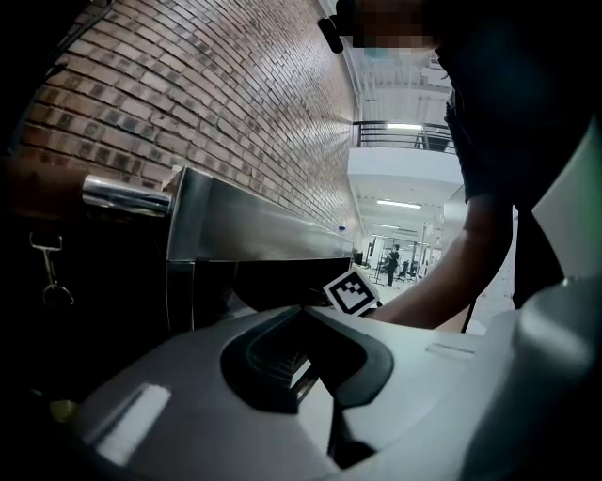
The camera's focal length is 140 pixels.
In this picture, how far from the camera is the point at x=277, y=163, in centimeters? It's about 85 centimeters away.
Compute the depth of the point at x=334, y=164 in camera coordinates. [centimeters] The depth is 186 centimeters.
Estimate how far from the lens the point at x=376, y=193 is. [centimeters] Maybe 318 centimeters.
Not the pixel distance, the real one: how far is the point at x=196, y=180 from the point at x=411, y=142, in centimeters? Around 375 centimeters.
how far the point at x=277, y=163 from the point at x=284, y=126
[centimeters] My estimate is 30 centimeters.
